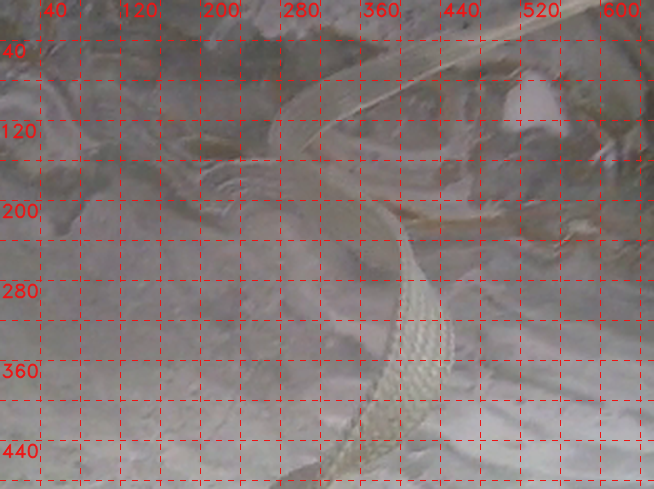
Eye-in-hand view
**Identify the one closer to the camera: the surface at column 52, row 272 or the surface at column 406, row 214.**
the surface at column 52, row 272

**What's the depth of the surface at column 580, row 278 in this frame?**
9.5 inches

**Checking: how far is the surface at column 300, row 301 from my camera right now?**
8.2 inches

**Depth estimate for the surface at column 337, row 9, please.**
8.5 inches

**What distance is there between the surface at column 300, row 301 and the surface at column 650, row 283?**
4.4 inches

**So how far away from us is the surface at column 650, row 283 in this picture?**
9.9 inches

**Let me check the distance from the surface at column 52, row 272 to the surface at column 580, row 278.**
5.8 inches

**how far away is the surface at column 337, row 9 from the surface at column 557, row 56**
2.7 inches

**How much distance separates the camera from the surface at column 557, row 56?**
9.5 inches

